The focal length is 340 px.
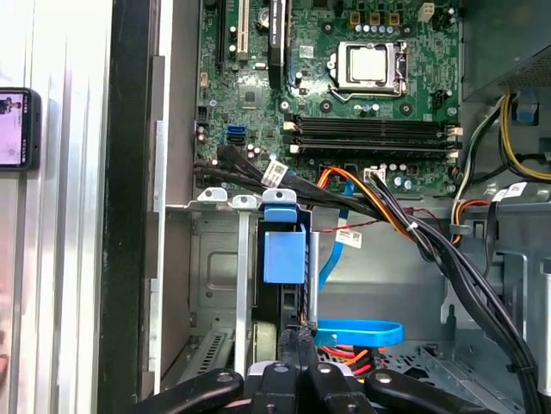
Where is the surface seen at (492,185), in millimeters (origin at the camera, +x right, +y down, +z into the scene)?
(209, -25, 323)

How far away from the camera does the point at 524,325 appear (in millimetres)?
226

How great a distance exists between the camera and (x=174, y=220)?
26.7 centimetres

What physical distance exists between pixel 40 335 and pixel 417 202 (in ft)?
1.270

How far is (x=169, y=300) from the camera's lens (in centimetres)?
25.2

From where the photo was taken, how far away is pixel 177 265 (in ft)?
0.919

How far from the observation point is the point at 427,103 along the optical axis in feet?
1.038

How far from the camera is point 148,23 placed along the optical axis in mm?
158

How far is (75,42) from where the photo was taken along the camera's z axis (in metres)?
0.335

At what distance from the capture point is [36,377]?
1.080 ft

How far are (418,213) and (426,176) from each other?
35mm

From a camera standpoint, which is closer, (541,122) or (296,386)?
(296,386)

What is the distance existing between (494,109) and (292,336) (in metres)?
0.286

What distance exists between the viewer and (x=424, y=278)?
0.332m

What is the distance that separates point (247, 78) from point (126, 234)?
0.212m

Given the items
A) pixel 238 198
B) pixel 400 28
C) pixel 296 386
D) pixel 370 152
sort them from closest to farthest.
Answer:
pixel 296 386 → pixel 238 198 → pixel 370 152 → pixel 400 28

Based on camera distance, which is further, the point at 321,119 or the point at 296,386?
the point at 321,119

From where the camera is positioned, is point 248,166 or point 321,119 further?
point 321,119

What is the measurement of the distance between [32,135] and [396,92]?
34.5cm

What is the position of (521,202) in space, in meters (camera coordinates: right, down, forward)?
(0.170, -0.007, 0.232)

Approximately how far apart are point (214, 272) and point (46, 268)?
0.167 meters

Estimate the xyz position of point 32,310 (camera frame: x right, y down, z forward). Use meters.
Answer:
(-0.237, 0.097, 0.330)

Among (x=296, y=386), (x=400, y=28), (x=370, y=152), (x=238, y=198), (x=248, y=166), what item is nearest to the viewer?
(x=296, y=386)
